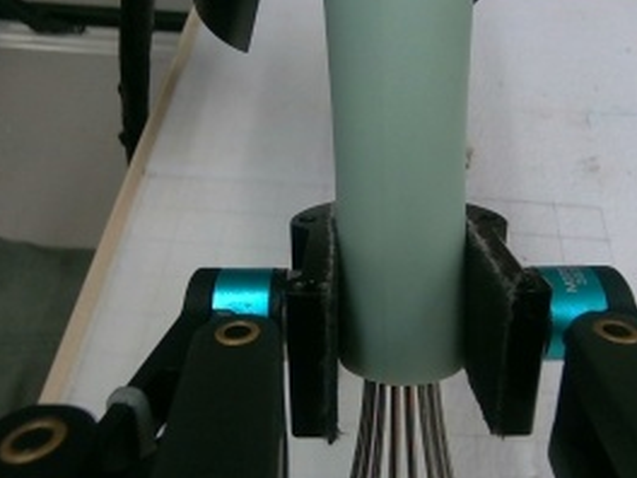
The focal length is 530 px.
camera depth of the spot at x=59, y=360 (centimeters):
23.3
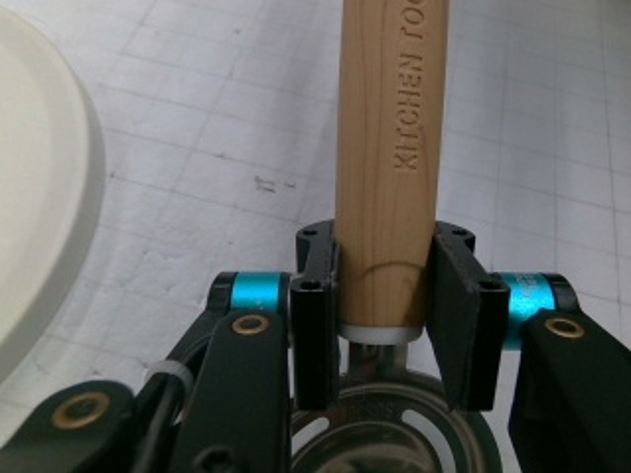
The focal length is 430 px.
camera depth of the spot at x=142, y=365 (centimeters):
13.2
